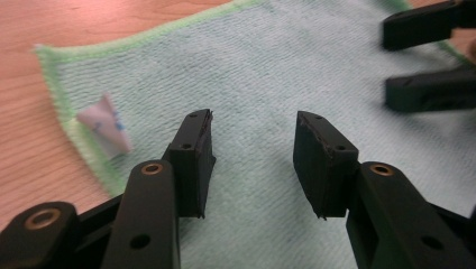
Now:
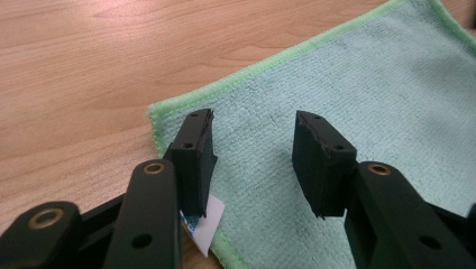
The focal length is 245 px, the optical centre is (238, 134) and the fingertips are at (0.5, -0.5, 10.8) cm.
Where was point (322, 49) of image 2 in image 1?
[247, 12]
